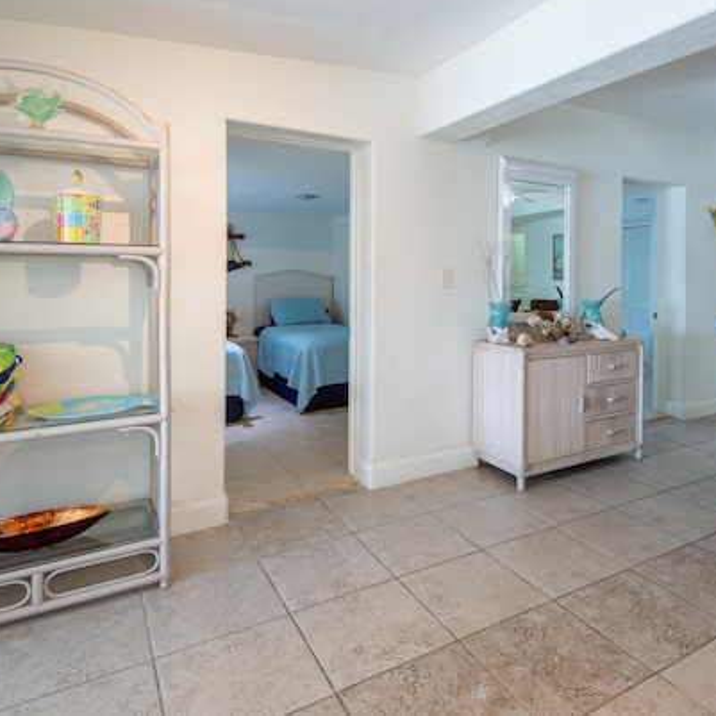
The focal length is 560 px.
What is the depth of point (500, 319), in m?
3.316
